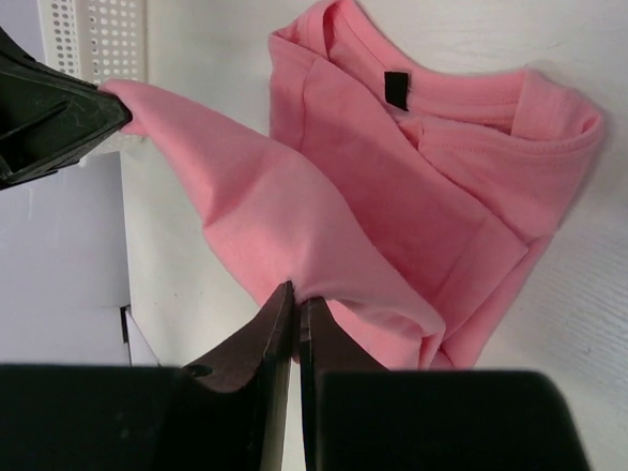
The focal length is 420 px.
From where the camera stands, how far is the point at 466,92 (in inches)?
8.45

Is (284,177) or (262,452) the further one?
(284,177)

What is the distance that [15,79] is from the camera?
245mm

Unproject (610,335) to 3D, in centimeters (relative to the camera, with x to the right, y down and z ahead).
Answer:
(13.1, 4.4, 18.1)

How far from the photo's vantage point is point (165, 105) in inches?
8.76

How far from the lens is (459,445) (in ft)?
0.10

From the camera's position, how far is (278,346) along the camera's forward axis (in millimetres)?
88

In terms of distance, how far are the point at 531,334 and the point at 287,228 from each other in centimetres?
14.1

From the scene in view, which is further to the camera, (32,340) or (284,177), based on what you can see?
(32,340)

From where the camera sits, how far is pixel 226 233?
0.18 m

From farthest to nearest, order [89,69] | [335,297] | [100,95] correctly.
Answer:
[89,69], [100,95], [335,297]

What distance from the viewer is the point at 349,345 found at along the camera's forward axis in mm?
89

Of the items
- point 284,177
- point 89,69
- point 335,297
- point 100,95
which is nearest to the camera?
point 335,297

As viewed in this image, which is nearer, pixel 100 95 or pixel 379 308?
pixel 379 308

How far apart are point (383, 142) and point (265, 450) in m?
0.22

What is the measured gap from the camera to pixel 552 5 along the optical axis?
0.584 ft

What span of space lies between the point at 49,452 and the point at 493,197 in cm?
20.6

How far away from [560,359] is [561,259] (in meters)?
0.05

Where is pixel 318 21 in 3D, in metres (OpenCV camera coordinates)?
(0.003, -0.138, 0.273)

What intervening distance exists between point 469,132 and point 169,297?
58.3 centimetres

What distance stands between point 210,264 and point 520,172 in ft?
1.31

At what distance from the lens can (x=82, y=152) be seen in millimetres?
267

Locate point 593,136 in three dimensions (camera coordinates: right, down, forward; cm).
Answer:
(11.3, -4.0, 16.7)
